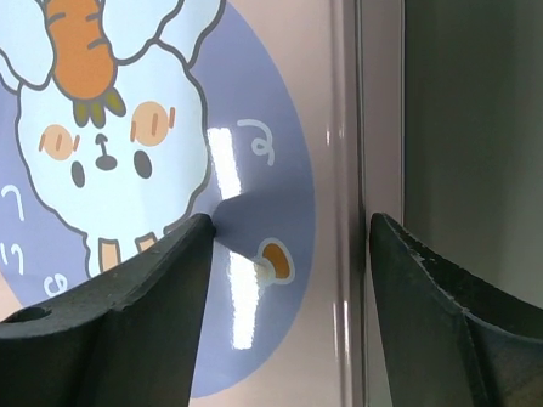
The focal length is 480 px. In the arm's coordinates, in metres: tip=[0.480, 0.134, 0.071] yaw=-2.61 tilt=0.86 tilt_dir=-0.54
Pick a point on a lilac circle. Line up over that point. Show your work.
Lilac circle: at (236, 73)
Going straight down, the gripper lands at: (290, 224)
Offset right in the picture ≈ -0.013 m
Offset up in the picture ≈ 0.046 m
Picture right, in the arm's axes = (cos(yaw), sin(yaw)) = (cos(-2.61), sin(-2.61)) = (-0.862, -0.507)
Picture up, in the arm's axes = (-sin(yaw), cos(yaw)) = (0.507, -0.862)
Move = offset right · picture right + offset up · picture up = -0.013 · (-0.862, -0.507) + 0.046 · (0.507, -0.862) = (0.035, -0.033) m
New position = tip + move = (0.480, 0.134) + (0.035, -0.033) = (0.515, 0.101) m
Distance to move = √(0.035² + (-0.033)²) = 0.048 m
Already lined up (within 0.02 m)? 0.048 ≥ 0.02, so no
